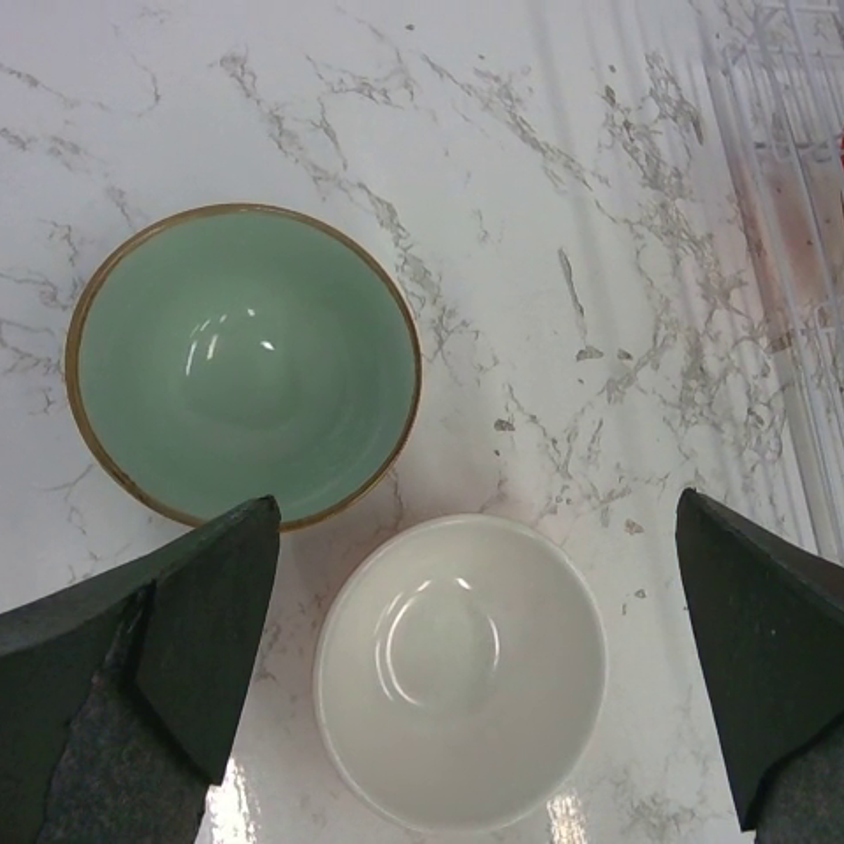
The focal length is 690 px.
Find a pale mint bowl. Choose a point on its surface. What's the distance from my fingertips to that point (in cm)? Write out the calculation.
Where the fingertips would meet: pixel (475, 510), depth ≈ 14.9 cm
Pale mint bowl: pixel (241, 359), depth ≈ 28.1 cm
Ahead = object depth - fingertip depth = 28.1 - 14.9 = 13.2 cm
Right of the fingertips ≈ -9.7 cm
Down from the fingertips ≈ -4.5 cm
Total distance = √(ahead² + right² + down²) = √(13.2² + (-9.7)² + (-4.5)²) = 17.0 cm
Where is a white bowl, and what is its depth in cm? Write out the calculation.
Location: (459, 667)
Opposite edges: (313, 672), (607, 672)
Apparent size = 607 - 313 = 294 px
Real size ≈ 11.6 cm
Distance = focal length × real size / apparent size = 690 × 11.6 / 294 = 27.2 cm
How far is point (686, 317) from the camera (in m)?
0.383
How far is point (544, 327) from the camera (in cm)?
35.3
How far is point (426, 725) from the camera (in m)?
0.288
